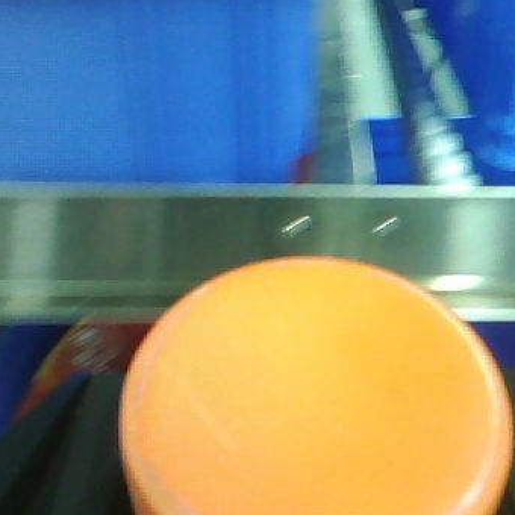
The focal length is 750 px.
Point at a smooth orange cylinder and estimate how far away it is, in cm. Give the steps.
Position in the image: (315, 423)
Opposite edges: (120, 429), (512, 429)
Apparent size = 512 - 120 = 392 px
Physical size ~ 4.7 cm
Depth = focal length * physical size / apparent size = 750 * 4.7 / 392 = 9.0 cm
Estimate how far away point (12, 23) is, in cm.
41.1
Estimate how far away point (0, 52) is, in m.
0.422
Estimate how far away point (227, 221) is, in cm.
45.3
